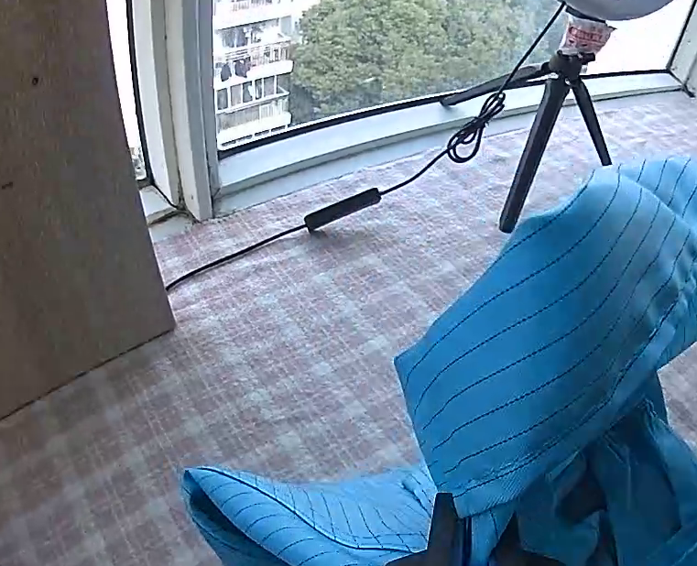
As far as I can tell, the spot at pixel (441, 157) is 64.4 centimetres from the camera.
The segment joining the spot at pixel (441, 157) and the spot at pixel (363, 359) has a length of 30.3 centimetres.
From the lens, the spot at pixel (114, 322) is about 42.0 centimetres away.
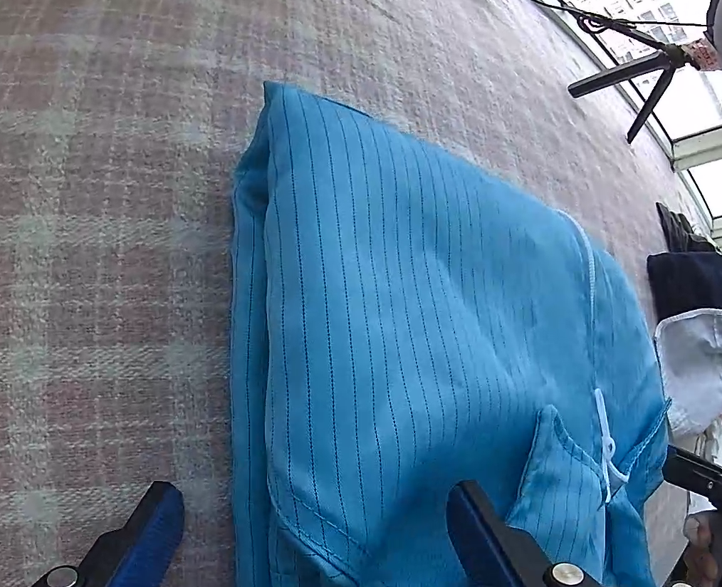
As far as I can tell, the spot at pixel (325, 326) is 10.8 centimetres from the camera.
The segment joining the spot at pixel (546, 116) and the spot at pixel (568, 499) has a length of 34.7 centimetres.
From the lens, the spot at pixel (55, 464) is about 9.3 centimetres away.
